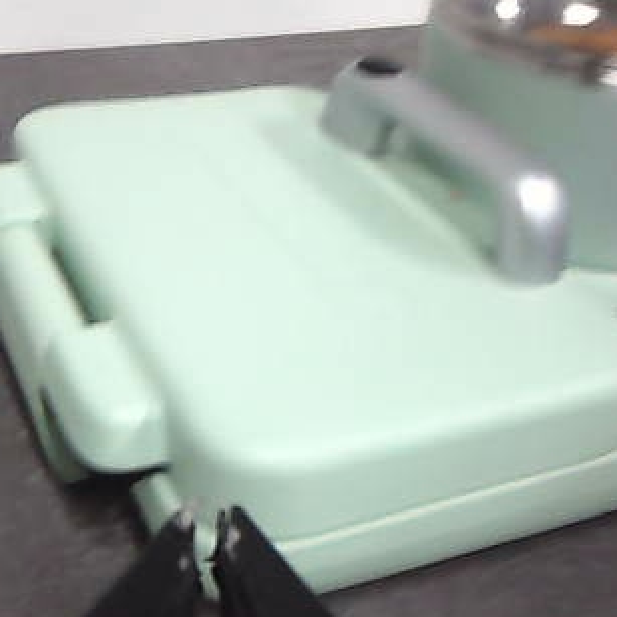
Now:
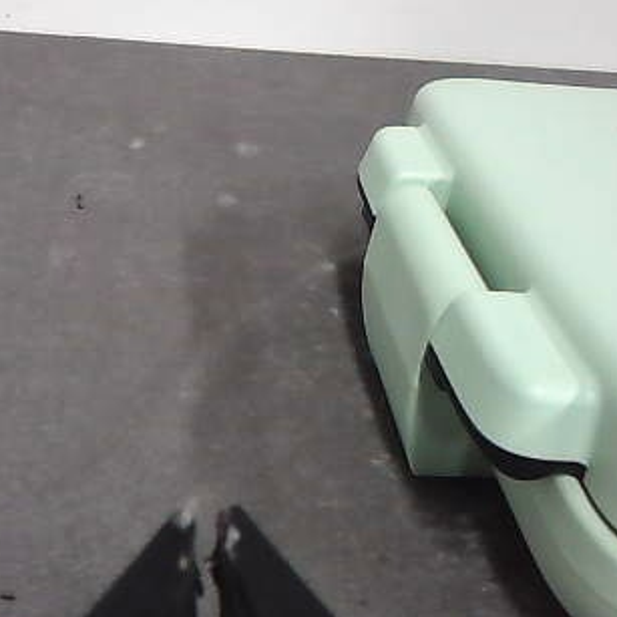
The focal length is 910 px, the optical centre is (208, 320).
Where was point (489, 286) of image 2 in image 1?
[87, 317]
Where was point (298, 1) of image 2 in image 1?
out of view
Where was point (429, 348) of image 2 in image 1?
[41, 384]
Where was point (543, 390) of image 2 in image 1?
[122, 413]
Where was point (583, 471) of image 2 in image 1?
[167, 468]
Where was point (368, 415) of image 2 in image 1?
[24, 434]
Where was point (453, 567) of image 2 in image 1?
[104, 559]
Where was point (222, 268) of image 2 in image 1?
out of view
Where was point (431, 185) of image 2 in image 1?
[31, 224]
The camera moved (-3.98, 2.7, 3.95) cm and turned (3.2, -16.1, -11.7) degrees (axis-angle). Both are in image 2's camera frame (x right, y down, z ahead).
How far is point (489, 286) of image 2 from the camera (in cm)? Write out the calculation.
Same point in image 1: (87, 317)
Lens distortion: small
Corrected for the turn = (87, 317) rotated by (-3.2, 16.1, 11.7) degrees = (341, 370)
Parallax in x = 341 - 489 = -148 px
Pixels from centre = 341 - 208 = 133 px
Depth = (focal length * move right - pixels from centre * move ahead) / parallax = (910 * (-3.98) - 133 * 3.95) / (-148) = (-3621.8 - 525.35) / (-148) = -4147.15 / (-148) = 28.0 cm
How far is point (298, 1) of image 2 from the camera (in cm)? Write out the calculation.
Same point in image 1: out of view, so can't triangulate
Estimated depth: about 68.6 cm
